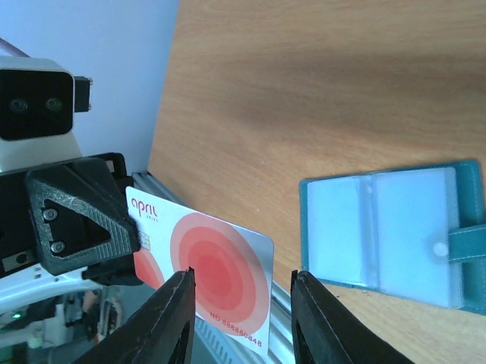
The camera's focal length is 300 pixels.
Operator: After going 3.2 in forward, am I still short of the blue-grey card holder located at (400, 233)? (Y/N)
Robot: Y
Operator: right shift needed to reach the blue-grey card holder? (Y/N)
Robot: Y
